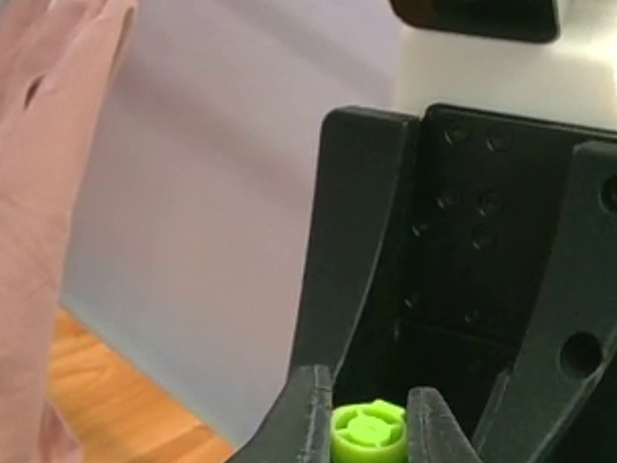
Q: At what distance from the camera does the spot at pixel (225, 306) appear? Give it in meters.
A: 0.941 m
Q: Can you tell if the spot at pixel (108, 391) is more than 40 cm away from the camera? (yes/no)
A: yes
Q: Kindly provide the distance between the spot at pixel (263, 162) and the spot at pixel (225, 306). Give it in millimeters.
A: 160 mm
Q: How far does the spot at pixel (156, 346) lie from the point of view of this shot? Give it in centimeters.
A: 97.9 cm
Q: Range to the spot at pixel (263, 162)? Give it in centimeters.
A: 90.7 cm
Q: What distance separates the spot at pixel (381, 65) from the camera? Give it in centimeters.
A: 84.8 cm
